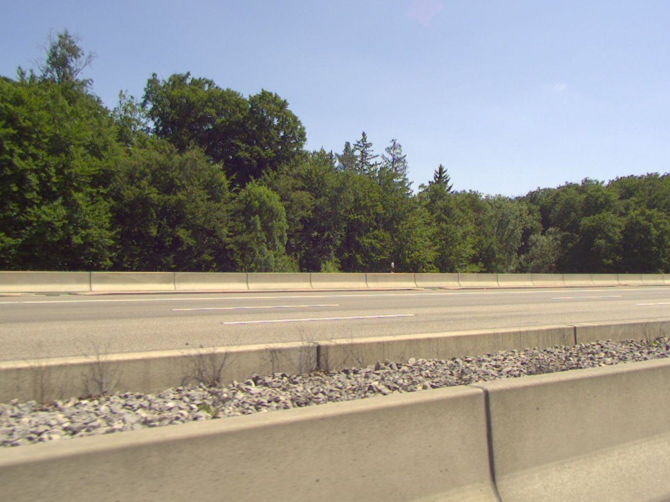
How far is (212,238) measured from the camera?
155 ft

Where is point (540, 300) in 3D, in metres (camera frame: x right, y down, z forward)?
(7.61, 1.79, 20.85)

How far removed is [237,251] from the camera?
43969 mm

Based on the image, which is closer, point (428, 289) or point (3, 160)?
point (428, 289)

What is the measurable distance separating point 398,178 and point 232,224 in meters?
33.0

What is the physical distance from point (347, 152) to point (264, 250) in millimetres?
33931

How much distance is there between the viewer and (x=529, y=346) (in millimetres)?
5682

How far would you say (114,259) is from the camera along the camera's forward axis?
130 feet

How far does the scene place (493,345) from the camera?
571 centimetres

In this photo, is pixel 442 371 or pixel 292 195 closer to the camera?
pixel 442 371

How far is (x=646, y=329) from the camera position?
7.39m

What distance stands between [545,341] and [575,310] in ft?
39.6

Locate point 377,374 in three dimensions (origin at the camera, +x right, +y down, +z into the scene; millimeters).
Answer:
(326, 923, 4236)

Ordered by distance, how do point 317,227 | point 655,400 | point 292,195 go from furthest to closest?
point 317,227 > point 292,195 > point 655,400

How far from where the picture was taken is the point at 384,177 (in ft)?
237

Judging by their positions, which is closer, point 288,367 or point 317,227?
point 288,367

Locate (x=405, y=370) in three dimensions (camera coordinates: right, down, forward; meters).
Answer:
(0.56, 0.92, 4.41)

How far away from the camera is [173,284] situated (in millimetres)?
23209

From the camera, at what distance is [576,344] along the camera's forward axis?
20.2 feet

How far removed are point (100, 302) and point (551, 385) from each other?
15.5 m

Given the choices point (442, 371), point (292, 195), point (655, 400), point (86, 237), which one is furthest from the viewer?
point (292, 195)

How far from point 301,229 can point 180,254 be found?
847 inches

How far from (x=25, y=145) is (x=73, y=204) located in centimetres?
453
